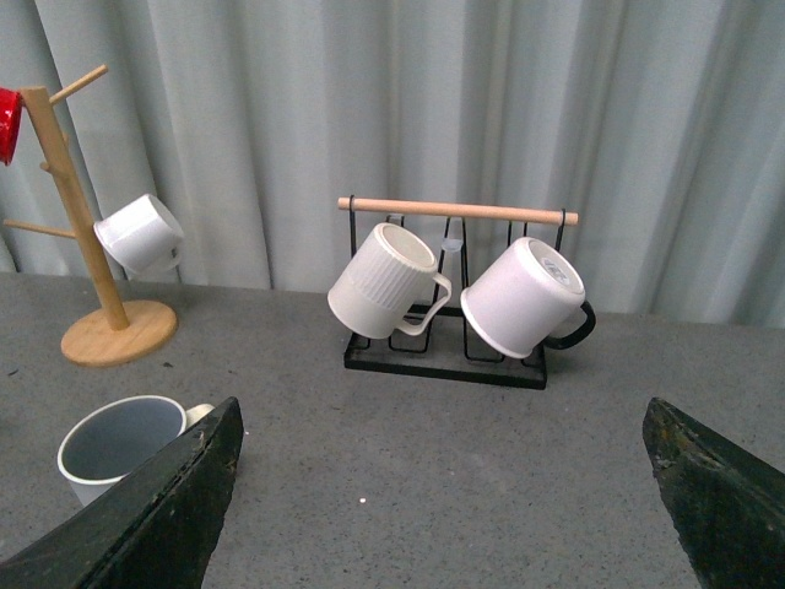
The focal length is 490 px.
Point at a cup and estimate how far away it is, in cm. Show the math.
Pixel: (390, 269)
Opposite edges: (359, 334), (424, 245)
Apparent size = √((424 − 359)² + (334 − 245)²) = 110 px
Physical size ≈ 11.5 cm
Depth = focal length × physical size ÷ apparent size = 490 × 11.5 ÷ 110 = 51.2 cm
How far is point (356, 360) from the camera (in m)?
0.556
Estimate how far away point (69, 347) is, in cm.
58.1
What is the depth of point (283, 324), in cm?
63.9
